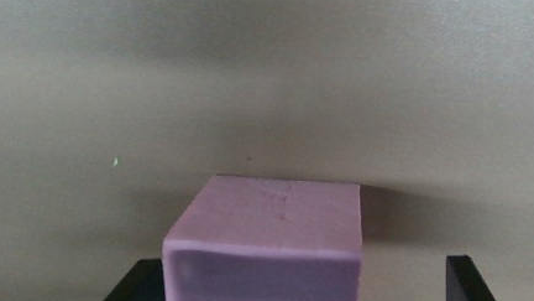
### I need to center on the pink block. Shift left or right?
left

### What distance separates the pink block from the camera in inches?
around 5.8 inches

